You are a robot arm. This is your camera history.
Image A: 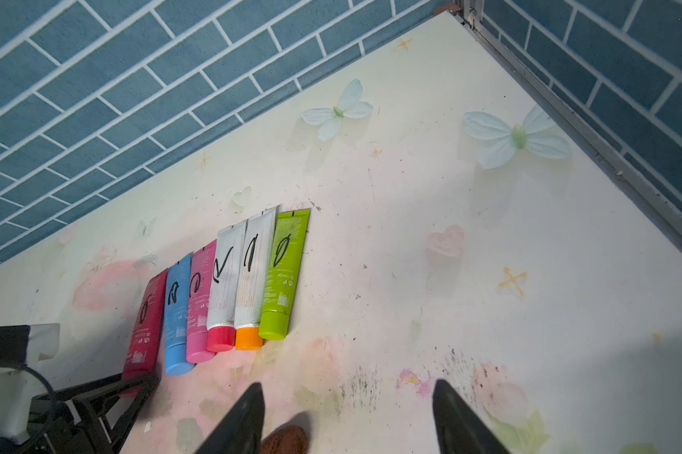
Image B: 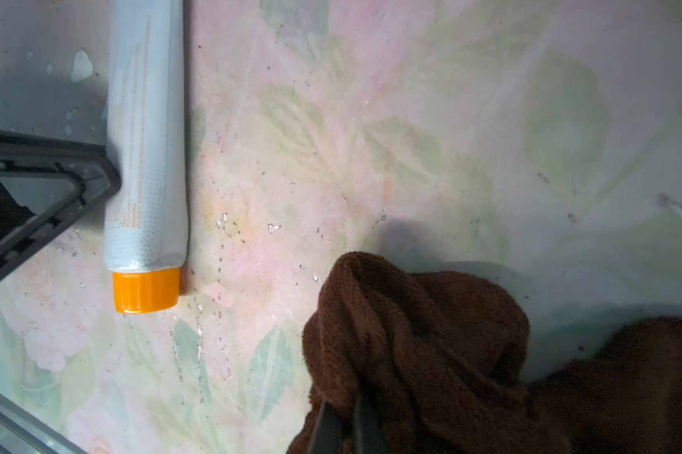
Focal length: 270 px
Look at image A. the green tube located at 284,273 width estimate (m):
0.036
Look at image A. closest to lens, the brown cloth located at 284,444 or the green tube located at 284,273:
brown cloth
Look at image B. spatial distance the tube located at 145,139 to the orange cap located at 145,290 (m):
0.072
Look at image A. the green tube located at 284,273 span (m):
0.153
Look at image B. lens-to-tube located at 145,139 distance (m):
0.133
